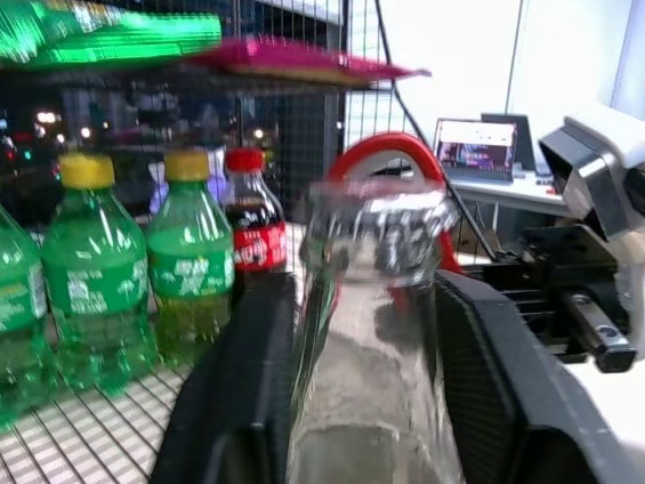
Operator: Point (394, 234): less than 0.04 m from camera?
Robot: no
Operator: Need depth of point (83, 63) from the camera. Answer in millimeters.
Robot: 159 mm or so.
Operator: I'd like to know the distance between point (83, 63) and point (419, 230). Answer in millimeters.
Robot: ~143 mm
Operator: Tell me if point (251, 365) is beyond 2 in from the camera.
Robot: yes
